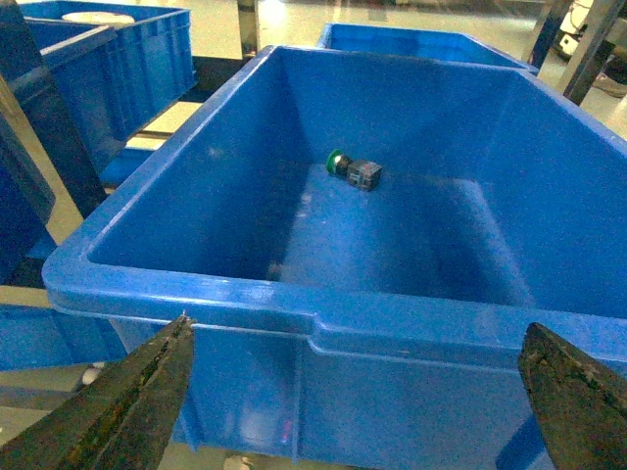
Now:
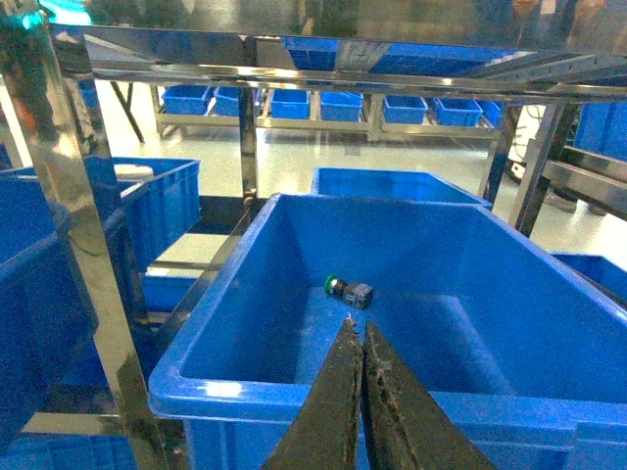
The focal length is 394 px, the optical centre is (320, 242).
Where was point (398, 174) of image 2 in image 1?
[426, 35]
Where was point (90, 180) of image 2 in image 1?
out of view
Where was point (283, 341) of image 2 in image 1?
[274, 222]
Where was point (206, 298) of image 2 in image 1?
[149, 161]
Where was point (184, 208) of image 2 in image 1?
[173, 69]
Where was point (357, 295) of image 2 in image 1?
[362, 174]
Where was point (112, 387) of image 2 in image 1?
hidden
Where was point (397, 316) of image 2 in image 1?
[406, 201]
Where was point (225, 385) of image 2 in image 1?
[139, 276]
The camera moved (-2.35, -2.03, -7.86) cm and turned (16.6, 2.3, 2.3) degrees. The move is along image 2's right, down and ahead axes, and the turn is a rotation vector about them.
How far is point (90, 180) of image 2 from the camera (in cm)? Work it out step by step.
Match in image 1: out of view, so can't triangulate
Depth ≈ 28.3 cm
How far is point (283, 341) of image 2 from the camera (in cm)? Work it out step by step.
Match in image 1: (274, 222)
Lens distortion: small
With the camera's turn undone = (274, 222) rotated by (-16.6, -2.3, -2.3) degrees = (258, 340)
Shift in x = 258 - 283 = -25 px
Pixels from centre = 258 - 320 = -62 px
Depth = (focal length × move right - pixels from centre × move ahead) / shift = (394 × (-2.35) - (-62) × (-7.86)) / (-25) = (-925.9 - 487.32) / (-25) = -1413.22 / (-25) = 56.5 cm
